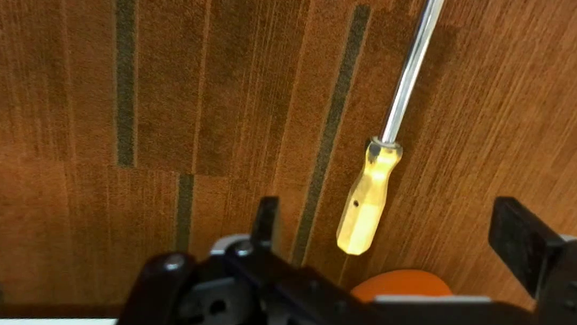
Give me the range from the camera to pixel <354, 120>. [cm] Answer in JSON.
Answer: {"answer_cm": 126.2}
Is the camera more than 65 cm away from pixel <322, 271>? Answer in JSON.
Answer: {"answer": true}
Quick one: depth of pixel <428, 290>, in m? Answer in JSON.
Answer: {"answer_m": 1.659}
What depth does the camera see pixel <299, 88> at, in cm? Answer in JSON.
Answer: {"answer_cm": 118.7}
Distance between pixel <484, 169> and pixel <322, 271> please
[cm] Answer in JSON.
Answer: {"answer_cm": 74.5}
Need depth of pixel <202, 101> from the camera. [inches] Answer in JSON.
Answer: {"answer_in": 46.2}
